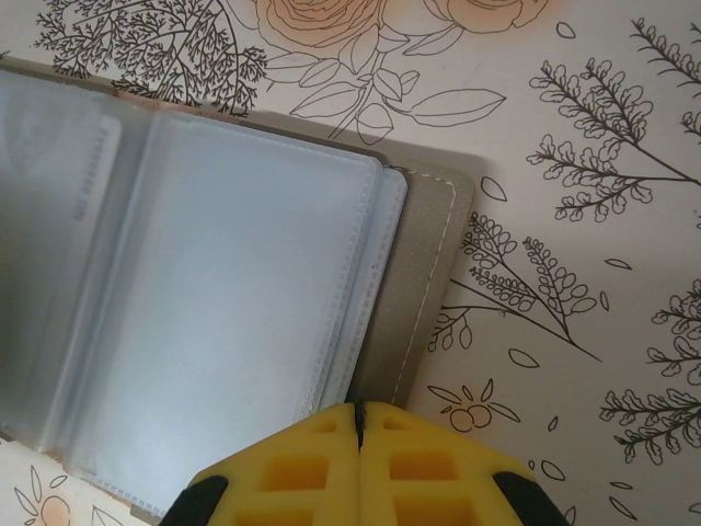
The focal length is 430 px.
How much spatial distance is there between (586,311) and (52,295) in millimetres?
131

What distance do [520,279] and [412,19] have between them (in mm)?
65

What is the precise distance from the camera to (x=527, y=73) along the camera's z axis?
0.303 feet

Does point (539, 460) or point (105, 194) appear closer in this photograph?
point (539, 460)

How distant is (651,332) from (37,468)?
6.39 inches

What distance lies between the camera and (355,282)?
0.305 feet

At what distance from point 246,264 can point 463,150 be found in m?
0.056

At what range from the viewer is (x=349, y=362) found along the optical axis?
0.094 metres

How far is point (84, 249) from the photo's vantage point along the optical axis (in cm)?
11.1

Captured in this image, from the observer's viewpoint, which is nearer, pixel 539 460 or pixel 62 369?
pixel 539 460

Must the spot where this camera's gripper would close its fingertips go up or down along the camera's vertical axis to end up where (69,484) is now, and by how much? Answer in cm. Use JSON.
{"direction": "down", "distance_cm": 2.7}

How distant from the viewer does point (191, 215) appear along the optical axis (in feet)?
0.344

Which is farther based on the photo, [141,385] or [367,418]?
[141,385]

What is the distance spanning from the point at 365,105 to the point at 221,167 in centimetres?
3.7

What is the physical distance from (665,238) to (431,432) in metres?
0.060

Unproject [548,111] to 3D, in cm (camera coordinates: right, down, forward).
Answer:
(4.2, -3.2, 9.1)

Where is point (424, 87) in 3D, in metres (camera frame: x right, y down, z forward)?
(0.016, -0.040, 0.098)

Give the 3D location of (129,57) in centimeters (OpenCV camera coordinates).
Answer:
(-6.4, -5.8, 12.0)

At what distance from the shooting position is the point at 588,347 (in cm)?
8.7

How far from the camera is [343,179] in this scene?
3.72 inches

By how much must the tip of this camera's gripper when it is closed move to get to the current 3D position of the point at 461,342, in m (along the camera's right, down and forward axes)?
(0.022, -0.018, 0.000)

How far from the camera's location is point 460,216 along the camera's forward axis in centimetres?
9.3

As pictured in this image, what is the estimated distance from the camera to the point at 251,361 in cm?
9.8

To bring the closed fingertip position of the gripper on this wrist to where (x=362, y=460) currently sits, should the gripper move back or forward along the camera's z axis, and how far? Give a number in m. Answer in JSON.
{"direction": "back", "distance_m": 0.026}

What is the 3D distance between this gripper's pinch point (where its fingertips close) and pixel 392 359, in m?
0.016
